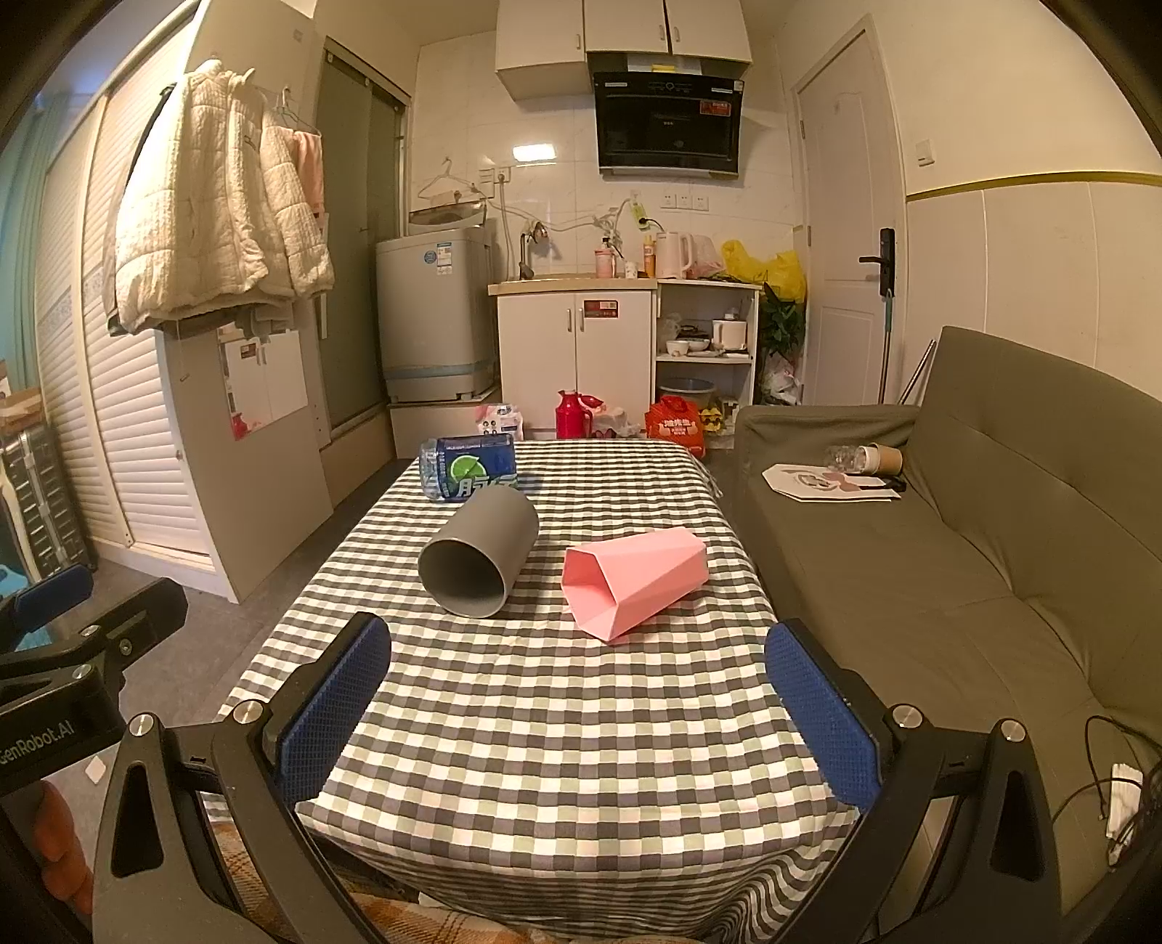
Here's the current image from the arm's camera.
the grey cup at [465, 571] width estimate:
6 cm
